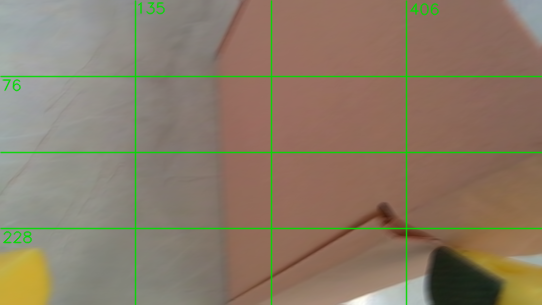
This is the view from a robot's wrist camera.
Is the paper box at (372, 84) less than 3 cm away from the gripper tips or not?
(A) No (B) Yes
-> (A)
